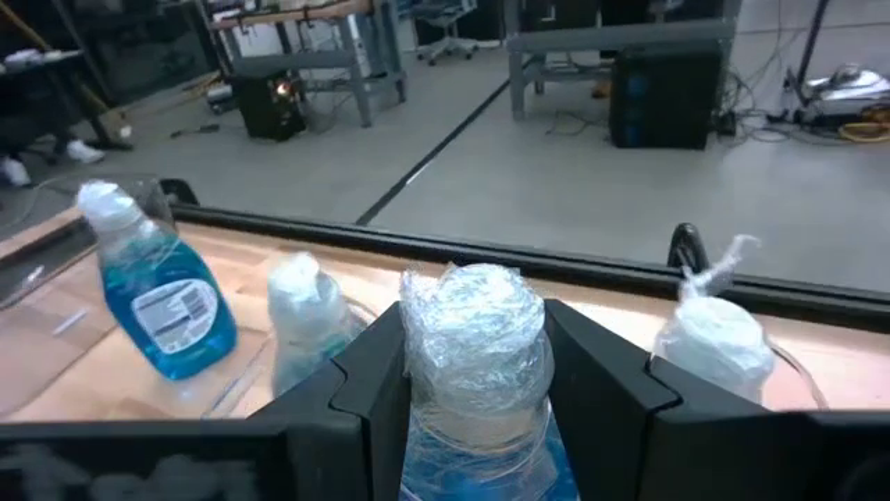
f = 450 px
### Could you tell me how long the small blue bottle is in the real world, in millimeters? No need to be exact. Just the number.
169

